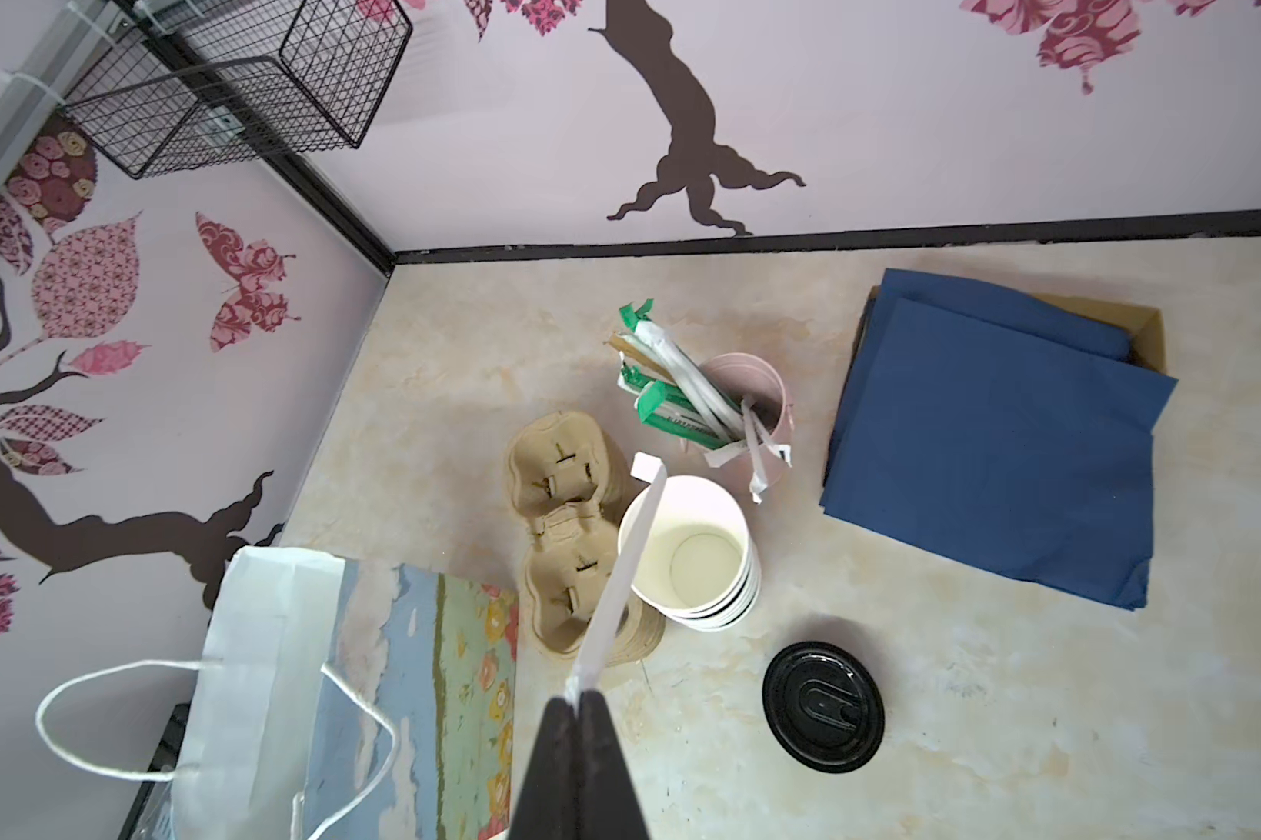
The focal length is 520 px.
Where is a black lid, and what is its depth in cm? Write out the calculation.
Location: (819, 693)
Opposite edges: (777, 738), (870, 676)
Span in the image = √((870 − 777)² + (738 − 676)²) = 112 px
Actual span ≈ 8.8 cm
Depth = focal length × actual span ÷ span in the image = 520 × 8.8 ÷ 112 = 40.9 cm
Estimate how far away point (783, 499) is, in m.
0.525
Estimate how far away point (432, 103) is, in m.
0.645
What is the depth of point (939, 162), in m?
0.540
